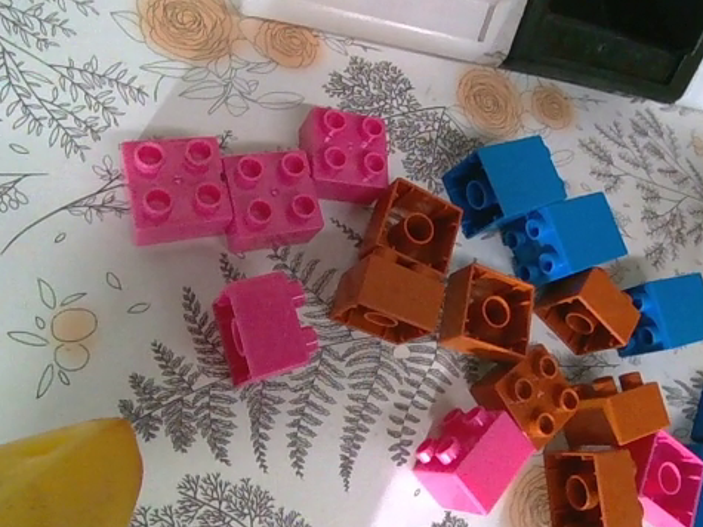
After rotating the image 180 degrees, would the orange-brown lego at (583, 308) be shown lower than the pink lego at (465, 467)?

Yes.

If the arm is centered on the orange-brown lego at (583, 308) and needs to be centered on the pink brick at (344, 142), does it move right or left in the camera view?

Left.

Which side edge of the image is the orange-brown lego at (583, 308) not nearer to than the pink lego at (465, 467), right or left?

Left.

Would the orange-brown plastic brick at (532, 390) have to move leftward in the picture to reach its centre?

Yes.

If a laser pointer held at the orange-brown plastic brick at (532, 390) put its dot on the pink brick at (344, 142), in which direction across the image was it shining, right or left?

Left.

